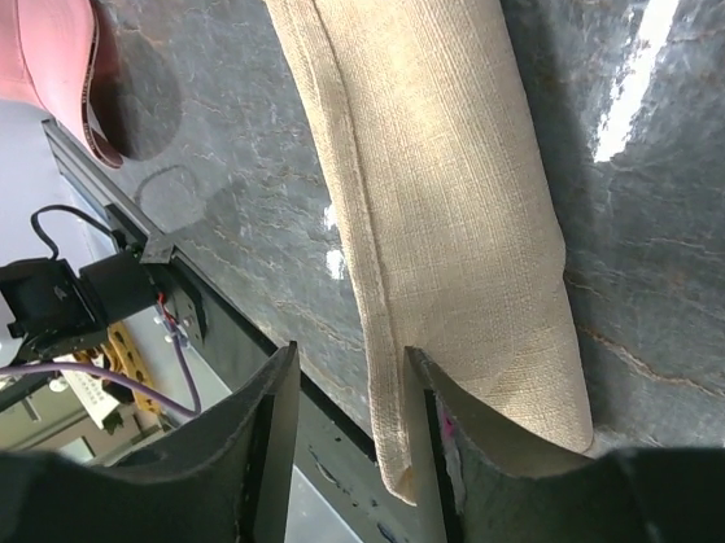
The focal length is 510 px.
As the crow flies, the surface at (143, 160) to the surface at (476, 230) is 14.0 inches.
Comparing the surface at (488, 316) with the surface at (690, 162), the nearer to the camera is the surface at (690, 162).
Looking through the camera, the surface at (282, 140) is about 9.7 inches away.
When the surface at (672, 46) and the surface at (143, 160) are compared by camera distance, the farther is the surface at (143, 160).
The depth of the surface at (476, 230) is 5.6 inches.
